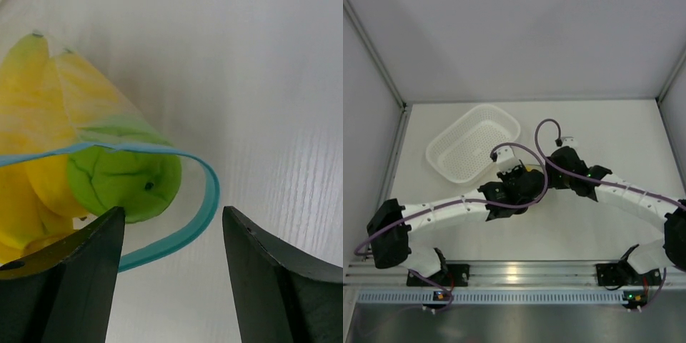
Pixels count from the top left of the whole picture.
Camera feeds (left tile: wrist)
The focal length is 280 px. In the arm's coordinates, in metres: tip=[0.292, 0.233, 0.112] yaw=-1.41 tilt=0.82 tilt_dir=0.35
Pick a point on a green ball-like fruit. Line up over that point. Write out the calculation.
Green ball-like fruit: at (123, 182)
Spot straight below the gripper: (196, 190)
Error right in the image ≈ -0.027 m
Error up in the image ≈ 0.015 m
Image right, in the arm's axes = (cos(yaw), sin(yaw)) = (cos(-1.41), sin(-1.41)) = (0.160, -0.987)
Image up, in the arm's axes = (-sin(yaw), cos(yaw)) = (0.987, 0.160)
Move = error right × image right + error up × image up = -0.027 × (0.160, -0.987) + 0.015 × (0.987, 0.160) = (0.010, 0.029) m
New position = tip + move = (0.292, 0.233) + (0.010, 0.029) = (0.302, 0.262) m
Length of the move = √(0.010² + 0.029²) = 0.031 m
Lined up already (within 0.02 m)? 0.031 ≥ 0.02, so no
